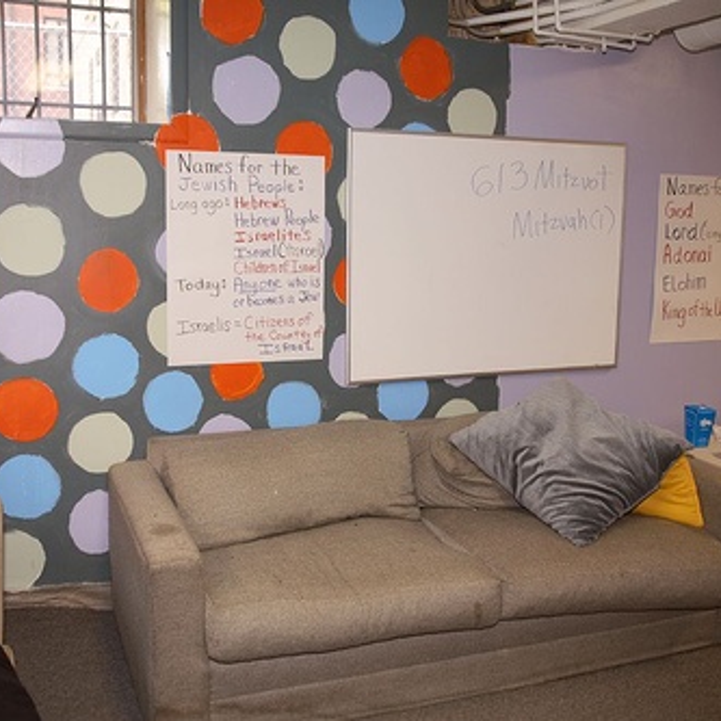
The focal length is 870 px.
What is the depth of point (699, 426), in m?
3.732
